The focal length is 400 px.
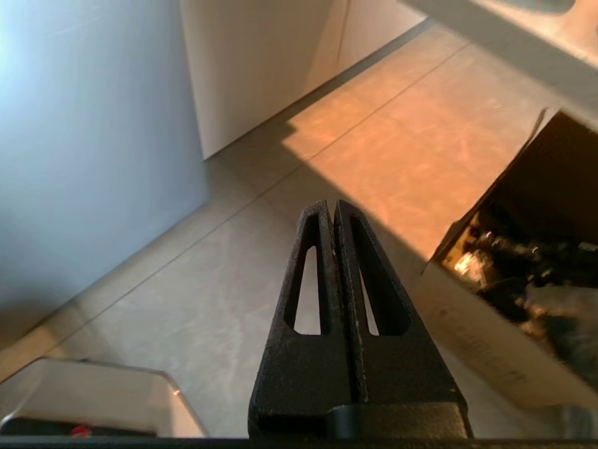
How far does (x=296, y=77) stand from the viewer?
1266 millimetres

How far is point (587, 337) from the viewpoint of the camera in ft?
2.54

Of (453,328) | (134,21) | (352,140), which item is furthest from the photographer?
(352,140)

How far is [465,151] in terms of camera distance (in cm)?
144.2

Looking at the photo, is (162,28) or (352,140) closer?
(162,28)

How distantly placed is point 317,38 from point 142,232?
0.77 m

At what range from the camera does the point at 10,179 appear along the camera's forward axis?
0.70m

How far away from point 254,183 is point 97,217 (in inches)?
19.96

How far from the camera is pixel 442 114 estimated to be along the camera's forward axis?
1529 mm

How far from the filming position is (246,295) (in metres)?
1.11

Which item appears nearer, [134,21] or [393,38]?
[134,21]

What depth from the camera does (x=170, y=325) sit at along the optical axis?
1052 mm

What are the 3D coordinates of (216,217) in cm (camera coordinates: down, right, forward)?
(-2.1, -25.1, 121.9)

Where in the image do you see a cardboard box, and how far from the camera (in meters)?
(551, 269), 1.074 meters

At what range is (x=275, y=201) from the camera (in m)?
1.27

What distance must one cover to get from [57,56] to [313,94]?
97.7cm

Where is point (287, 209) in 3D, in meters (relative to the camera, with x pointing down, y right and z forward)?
(-0.048, -0.037, 1.257)

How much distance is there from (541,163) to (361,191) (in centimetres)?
51.0
